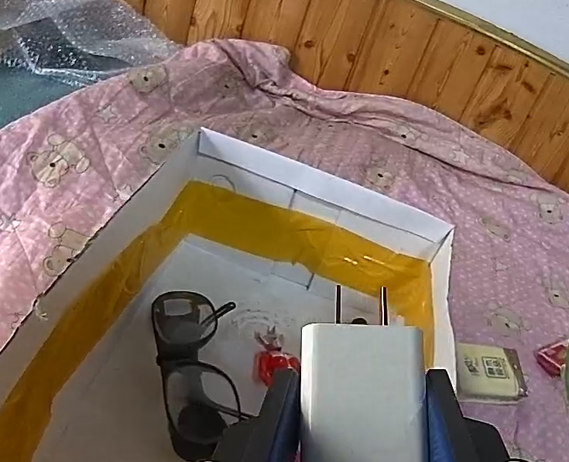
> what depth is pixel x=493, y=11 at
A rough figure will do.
The depth is 23 inches.
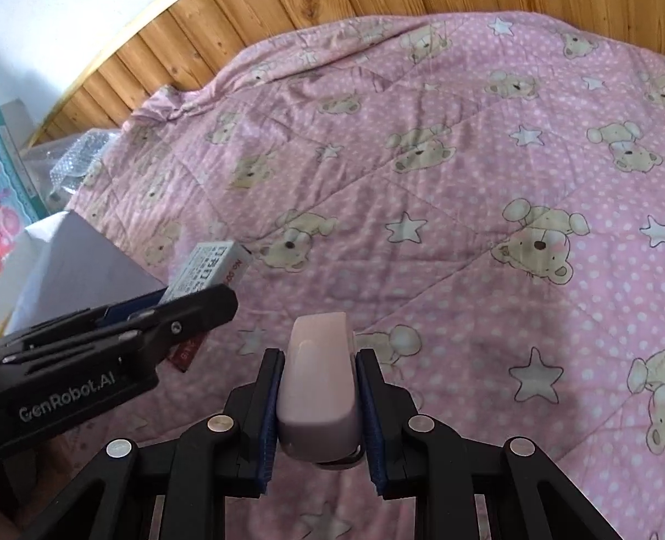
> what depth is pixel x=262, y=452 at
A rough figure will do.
The depth is 3 inches.
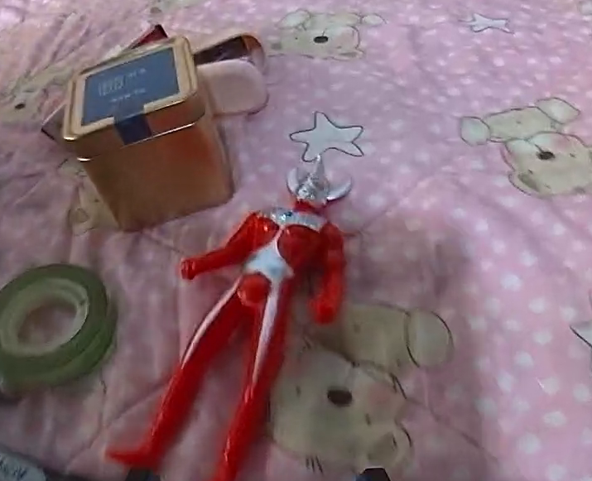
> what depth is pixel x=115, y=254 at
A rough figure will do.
The depth is 7 inches.
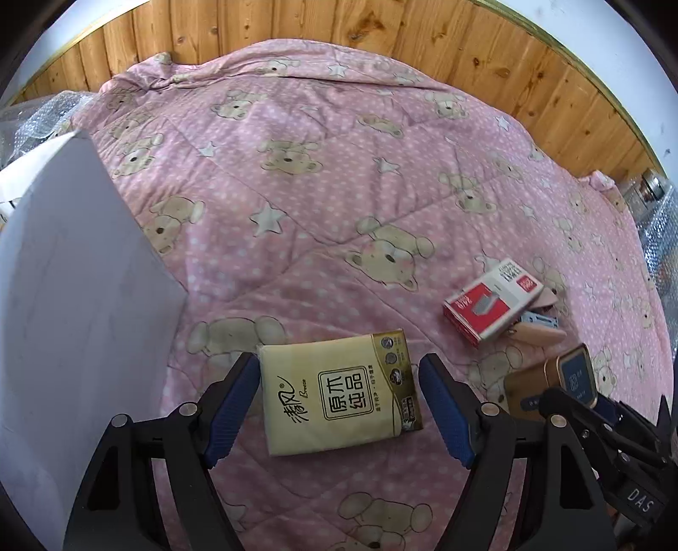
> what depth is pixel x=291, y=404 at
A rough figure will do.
The depth is 4 inches.
